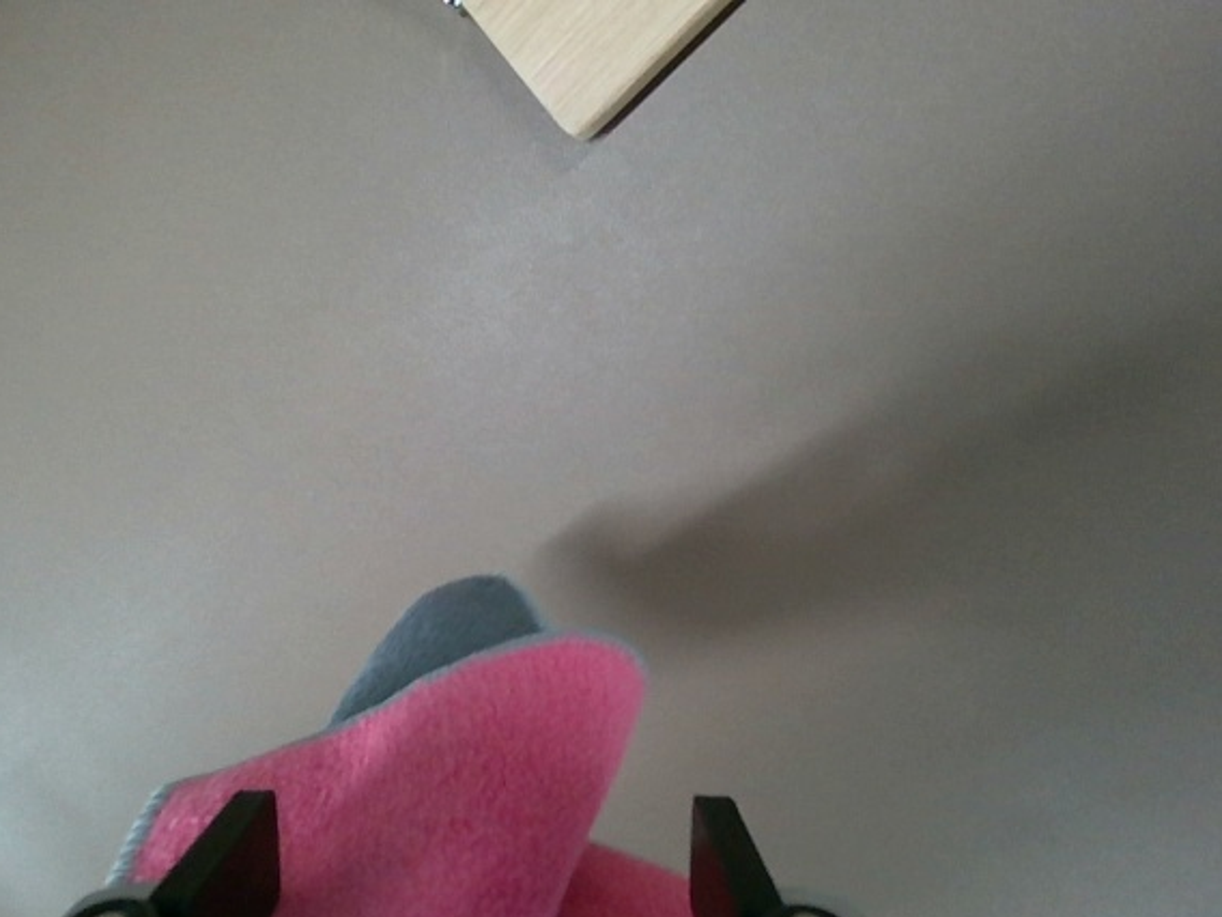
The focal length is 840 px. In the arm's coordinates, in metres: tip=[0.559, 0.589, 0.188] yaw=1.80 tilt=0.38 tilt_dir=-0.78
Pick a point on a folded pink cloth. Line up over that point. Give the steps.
Folded pink cloth: pixel (435, 840)
Going straight down, the gripper lands at: (490, 823)
Offset right in the picture ≈ -0.002 m
Offset up in the picture ≈ 0.010 m (measured in the arm's xy plane; from this camera angle, the point appears below the landing spot)
Picture right, in the arm's axes = (cos(yaw), sin(yaw)) = (cos(1.80), sin(1.80)) = (-0.227, 0.974)
Picture up, in the arm's axes = (-sin(yaw), cos(yaw)) = (-0.974, -0.227)
Move = offset right · picture right + offset up · picture up = -0.002 · (-0.227, 0.974) + 0.010 · (-0.974, -0.227) = (-0.009, -0.004) m
New position = tip + move = (0.559, 0.589) + (-0.009, -0.004) = (0.550, 0.585) m
Length of the move = √((-0.009)² + (-0.004)²) = 0.010 m
Lined up before the move (within 0.02 m)? 0.010 < 0.02, so yes
